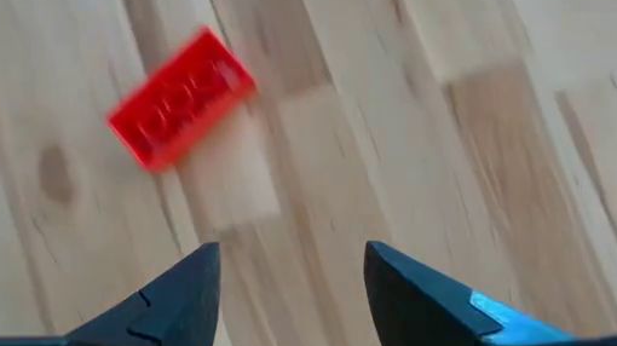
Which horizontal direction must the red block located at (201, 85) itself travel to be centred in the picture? Right
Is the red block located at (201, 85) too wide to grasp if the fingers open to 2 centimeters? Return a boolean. True
